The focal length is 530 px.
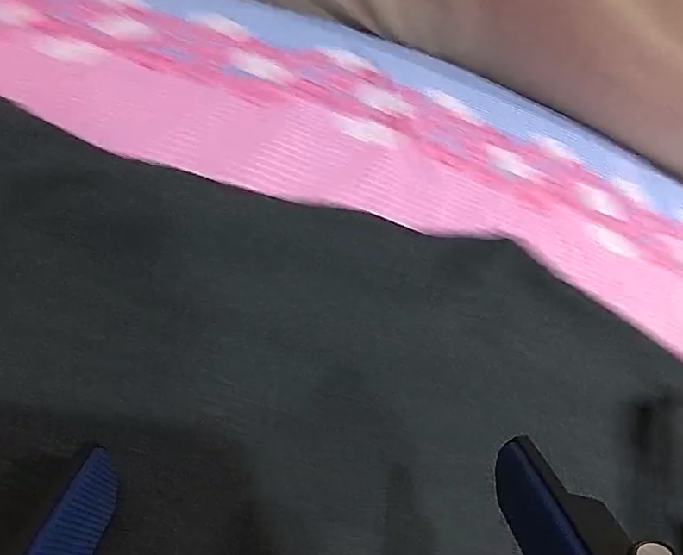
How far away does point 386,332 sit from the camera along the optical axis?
183mm

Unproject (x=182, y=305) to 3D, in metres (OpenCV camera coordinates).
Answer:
(-0.047, 0.008, 0.153)

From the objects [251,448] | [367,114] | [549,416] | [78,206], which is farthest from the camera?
[367,114]

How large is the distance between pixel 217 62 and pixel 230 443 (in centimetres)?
26.0

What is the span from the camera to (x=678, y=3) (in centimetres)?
33.0

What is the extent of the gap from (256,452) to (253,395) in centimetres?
1.8

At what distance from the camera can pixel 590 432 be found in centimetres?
19.4

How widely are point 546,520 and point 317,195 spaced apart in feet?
0.612

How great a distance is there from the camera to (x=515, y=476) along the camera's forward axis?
100 millimetres

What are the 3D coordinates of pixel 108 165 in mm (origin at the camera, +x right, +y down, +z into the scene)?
(-83, -41, 176)

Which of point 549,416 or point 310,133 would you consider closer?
point 549,416

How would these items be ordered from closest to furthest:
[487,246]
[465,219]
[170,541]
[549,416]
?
[170,541] < [549,416] < [487,246] < [465,219]

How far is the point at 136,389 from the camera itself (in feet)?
0.425

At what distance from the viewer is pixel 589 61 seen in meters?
0.412

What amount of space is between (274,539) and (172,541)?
2.5 cm

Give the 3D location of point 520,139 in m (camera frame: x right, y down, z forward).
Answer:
(0.146, -0.113, 0.408)

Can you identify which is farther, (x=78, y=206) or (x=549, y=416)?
(x=549, y=416)

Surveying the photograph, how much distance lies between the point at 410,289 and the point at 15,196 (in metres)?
0.144

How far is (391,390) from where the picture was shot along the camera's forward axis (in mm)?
168

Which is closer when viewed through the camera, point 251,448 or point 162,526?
point 162,526

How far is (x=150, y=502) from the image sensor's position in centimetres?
11.2

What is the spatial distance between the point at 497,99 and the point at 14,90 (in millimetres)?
387

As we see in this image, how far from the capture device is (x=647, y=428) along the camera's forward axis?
209mm
